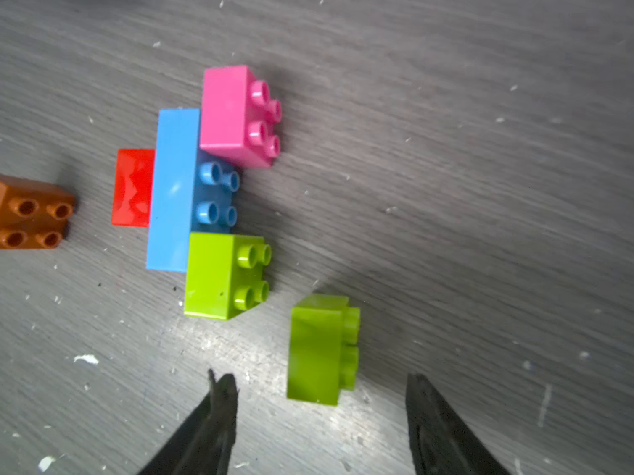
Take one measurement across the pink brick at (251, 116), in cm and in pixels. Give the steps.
True span ~ 3.5 cm
Edge pixels: (201, 115), (281, 118)
Span in pixels = sqrt((281 - 201)**2 + (118 - 115)**2) = 80 px
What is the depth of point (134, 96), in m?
0.16
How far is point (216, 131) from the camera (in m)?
0.11
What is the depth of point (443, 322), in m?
0.12
